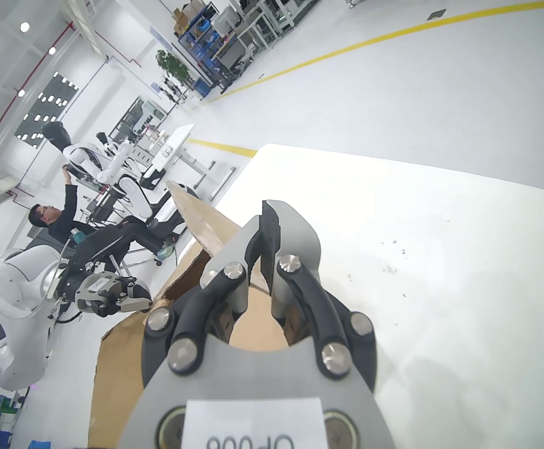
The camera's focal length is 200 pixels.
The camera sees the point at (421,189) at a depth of 33 cm.
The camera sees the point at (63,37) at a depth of 489 cm.
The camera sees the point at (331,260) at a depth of 38 cm.
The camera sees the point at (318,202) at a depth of 47 cm.
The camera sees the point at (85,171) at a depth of 177 cm.
